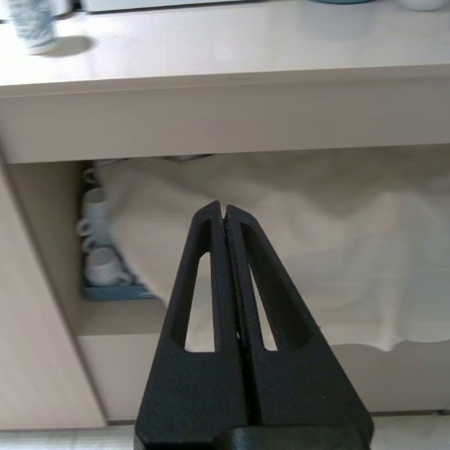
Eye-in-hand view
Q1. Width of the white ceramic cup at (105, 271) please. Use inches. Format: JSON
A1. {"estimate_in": 3.1}

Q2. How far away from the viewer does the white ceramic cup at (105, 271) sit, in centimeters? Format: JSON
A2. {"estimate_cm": 84.7}

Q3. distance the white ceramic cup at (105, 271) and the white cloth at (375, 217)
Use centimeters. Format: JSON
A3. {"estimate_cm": 49.8}

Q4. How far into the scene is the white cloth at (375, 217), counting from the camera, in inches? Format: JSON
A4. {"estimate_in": 29.5}

